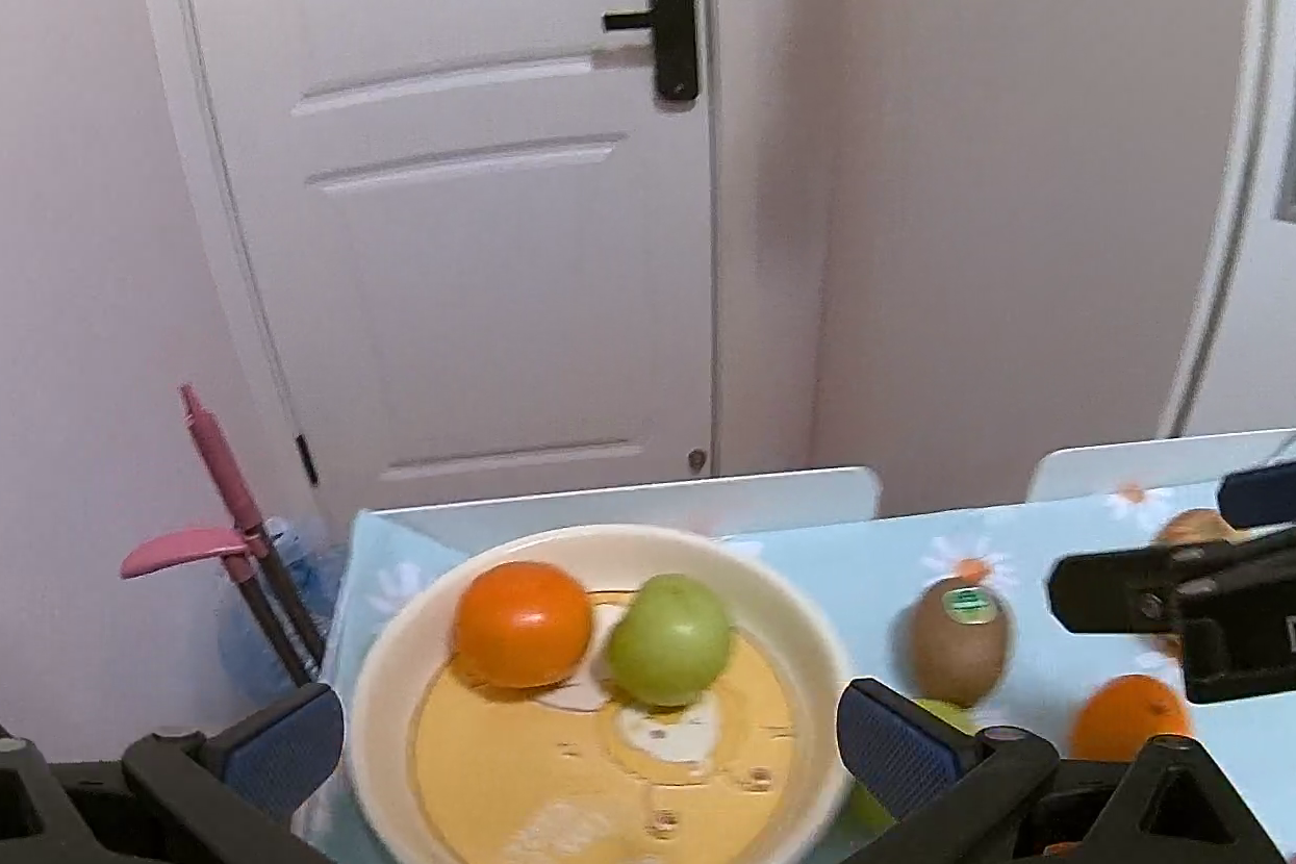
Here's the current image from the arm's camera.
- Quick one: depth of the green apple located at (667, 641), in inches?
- 11.7 in
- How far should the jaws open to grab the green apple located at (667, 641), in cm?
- 4.6 cm
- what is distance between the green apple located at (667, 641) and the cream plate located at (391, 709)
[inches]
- 4.7 in
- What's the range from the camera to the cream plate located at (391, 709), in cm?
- 31.1 cm
